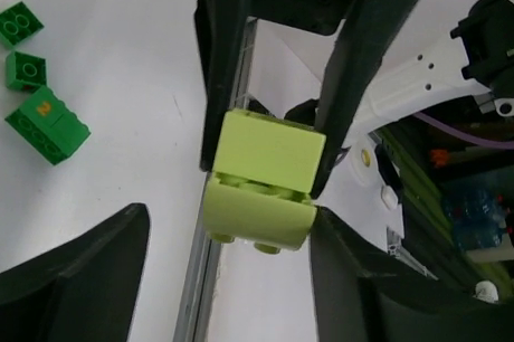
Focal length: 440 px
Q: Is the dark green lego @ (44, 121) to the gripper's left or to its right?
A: left
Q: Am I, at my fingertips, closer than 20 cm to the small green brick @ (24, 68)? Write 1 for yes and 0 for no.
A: 0
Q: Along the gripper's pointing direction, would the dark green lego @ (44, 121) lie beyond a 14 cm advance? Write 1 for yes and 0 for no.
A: 1
